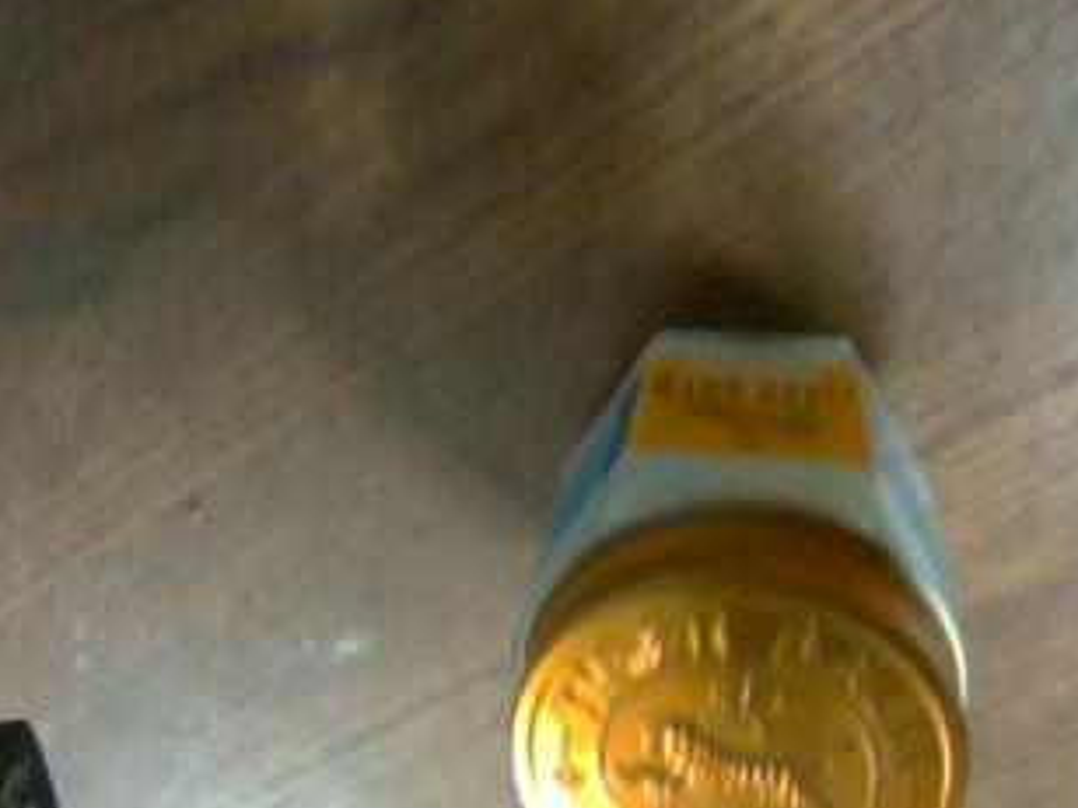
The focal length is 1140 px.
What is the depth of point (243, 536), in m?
0.158
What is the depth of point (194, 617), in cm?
16.5
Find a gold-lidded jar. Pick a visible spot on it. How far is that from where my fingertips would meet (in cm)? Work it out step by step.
Where the fingertips would meet: at (596, 787), depth: about 9.5 cm
Gold-lidded jar: at (736, 746), depth: about 9.3 cm
Ahead = object depth - fingertip depth = 9.3 - 9.5 = -0.2 cm
Right of the fingertips: about 1.2 cm
Down from the fingertips: about -0.4 cm
Distance = sqrt(ahead^2 + right^2 + down^2) = sqrt((-0.2)^2 + 1.2^2 + (-0.4)^2) = 1.3 cm
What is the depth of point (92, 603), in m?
0.166
